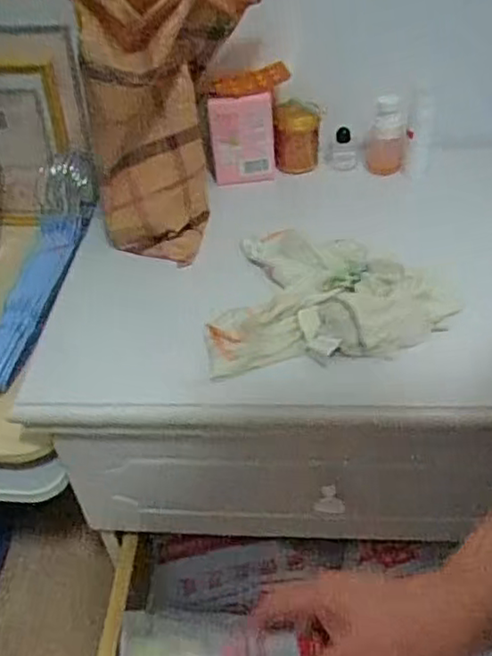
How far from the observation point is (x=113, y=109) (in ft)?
1.79

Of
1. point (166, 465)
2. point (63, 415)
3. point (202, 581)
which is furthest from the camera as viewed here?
point (202, 581)

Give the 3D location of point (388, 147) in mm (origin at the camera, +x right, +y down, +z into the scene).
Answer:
(160, -203, 726)

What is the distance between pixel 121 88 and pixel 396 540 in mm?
481

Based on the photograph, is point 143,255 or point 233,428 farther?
point 143,255

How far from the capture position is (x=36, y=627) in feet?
2.88

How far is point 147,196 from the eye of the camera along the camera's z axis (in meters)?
0.61

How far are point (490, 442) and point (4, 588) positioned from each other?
0.68m

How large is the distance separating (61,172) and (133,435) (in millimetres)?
253

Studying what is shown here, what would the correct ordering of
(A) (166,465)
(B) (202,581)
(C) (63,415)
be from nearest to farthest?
(C) (63,415) → (A) (166,465) → (B) (202,581)

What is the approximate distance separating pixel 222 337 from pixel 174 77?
23.8 centimetres

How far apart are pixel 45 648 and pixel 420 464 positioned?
0.61 meters

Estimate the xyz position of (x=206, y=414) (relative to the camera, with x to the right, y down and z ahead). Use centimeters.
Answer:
(-3.0, 6.6, 49.9)

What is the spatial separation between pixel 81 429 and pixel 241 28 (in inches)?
15.60

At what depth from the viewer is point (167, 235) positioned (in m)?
0.64

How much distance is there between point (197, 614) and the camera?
2.151 feet

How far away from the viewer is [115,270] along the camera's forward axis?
2.077 feet

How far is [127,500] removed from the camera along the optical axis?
620 millimetres

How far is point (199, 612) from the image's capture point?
2.166 ft

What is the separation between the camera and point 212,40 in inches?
23.90

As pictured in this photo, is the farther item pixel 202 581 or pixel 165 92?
pixel 202 581

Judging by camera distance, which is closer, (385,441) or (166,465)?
(385,441)

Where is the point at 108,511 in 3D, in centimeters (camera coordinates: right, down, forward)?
(-13.2, 17.6, 63.4)
